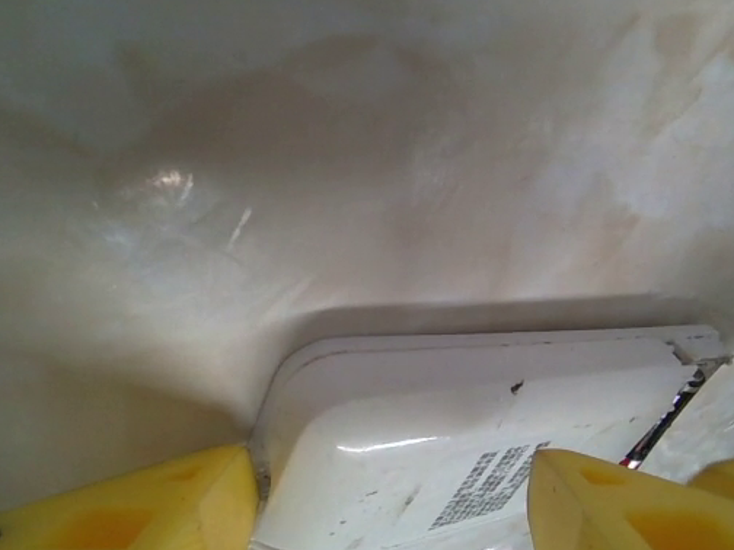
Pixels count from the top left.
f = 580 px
The estimated depth of the surface at x=442, y=182 from the camera is 8.0 cm.
The distance between the lens and the surface at x=144, y=499 is 7.3 cm.
Straight-line distance, the surface at x=447, y=271 to the surface at x=651, y=226: 4.9 cm.
The actual distance between the surface at x=340, y=175 and the surface at x=442, y=182 is close to 1.6 cm.
